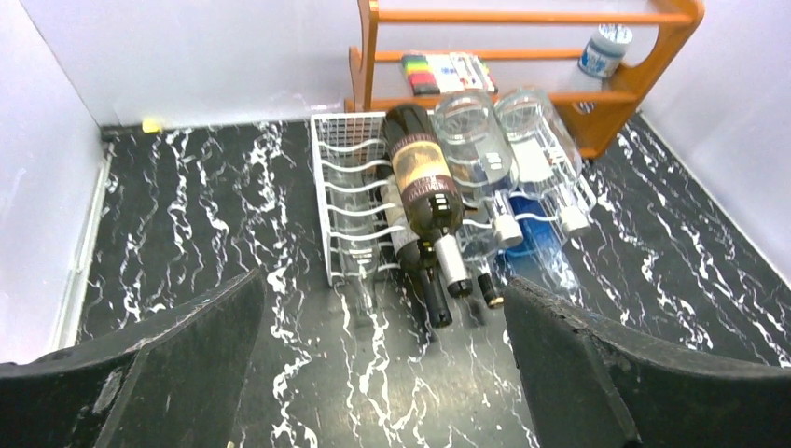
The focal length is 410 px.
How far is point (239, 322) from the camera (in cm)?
12.5
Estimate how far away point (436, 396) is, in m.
0.521
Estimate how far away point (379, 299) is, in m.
0.592
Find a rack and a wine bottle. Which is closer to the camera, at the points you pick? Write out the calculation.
Rack: pixel (594, 125), depth ≈ 79.1 cm
Wine bottle: pixel (426, 187), depth ≈ 49.7 cm
Depths: 49.7 < 79.1
Closer to the camera: wine bottle
